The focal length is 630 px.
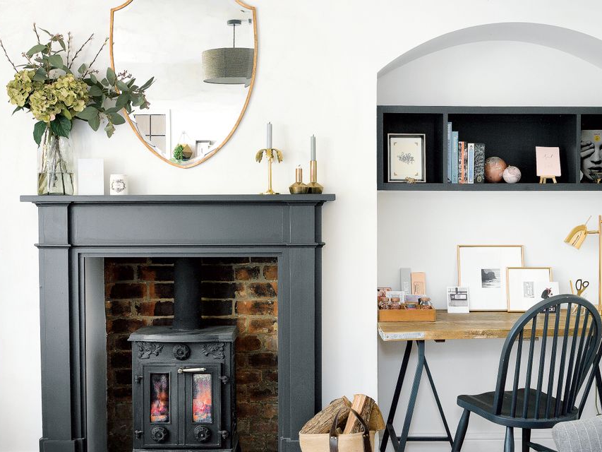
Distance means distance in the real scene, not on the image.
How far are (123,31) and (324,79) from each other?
978 mm

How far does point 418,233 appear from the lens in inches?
134

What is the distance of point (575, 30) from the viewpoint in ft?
9.80

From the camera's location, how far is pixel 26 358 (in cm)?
312

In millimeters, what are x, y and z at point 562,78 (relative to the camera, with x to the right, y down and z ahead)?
(1414, -797, 3335)

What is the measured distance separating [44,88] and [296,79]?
112cm

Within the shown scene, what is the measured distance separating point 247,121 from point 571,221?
183 cm

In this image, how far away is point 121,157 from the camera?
3.06m

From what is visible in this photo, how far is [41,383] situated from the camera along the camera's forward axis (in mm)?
3008

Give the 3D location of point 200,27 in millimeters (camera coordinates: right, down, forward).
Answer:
(-472, -941, 3022)

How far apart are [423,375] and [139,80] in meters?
2.09

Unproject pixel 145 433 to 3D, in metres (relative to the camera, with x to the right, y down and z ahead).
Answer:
(-0.73, 0.97, 3.00)

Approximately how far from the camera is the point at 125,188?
2976mm

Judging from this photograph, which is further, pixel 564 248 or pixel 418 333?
pixel 564 248

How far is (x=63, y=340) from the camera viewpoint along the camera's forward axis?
9.81 ft

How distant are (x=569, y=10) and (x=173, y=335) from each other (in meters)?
2.46

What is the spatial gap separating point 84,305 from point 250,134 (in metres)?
1.11

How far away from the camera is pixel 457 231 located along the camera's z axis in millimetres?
3392

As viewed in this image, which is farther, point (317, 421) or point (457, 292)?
point (457, 292)

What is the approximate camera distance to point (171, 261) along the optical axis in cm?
333
